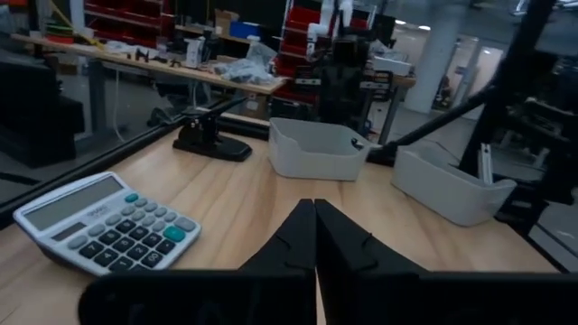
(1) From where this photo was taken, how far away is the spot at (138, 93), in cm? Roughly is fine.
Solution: 393cm.
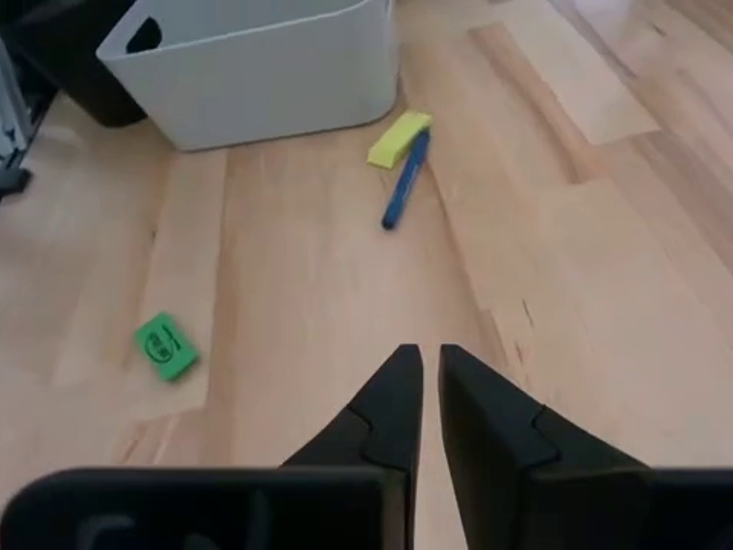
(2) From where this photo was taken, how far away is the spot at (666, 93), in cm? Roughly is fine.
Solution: 30cm.
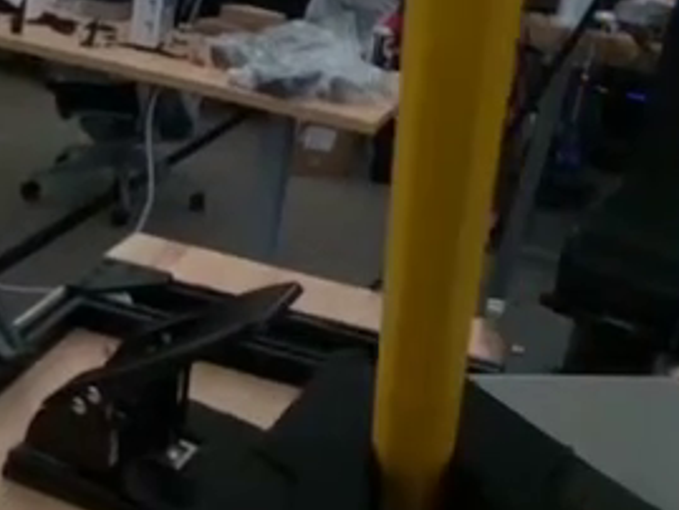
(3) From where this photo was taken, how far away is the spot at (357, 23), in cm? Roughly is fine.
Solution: 199cm.
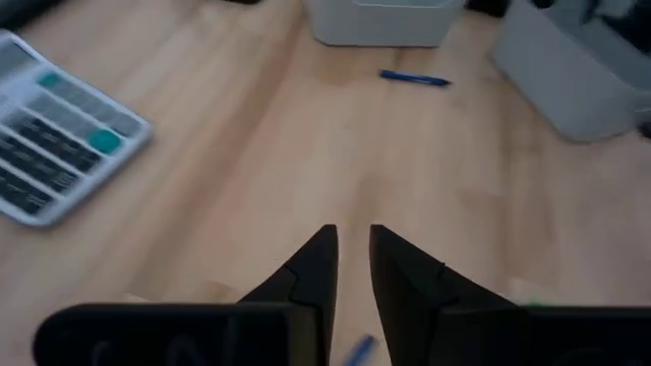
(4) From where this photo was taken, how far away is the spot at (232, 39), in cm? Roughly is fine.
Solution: 39cm.
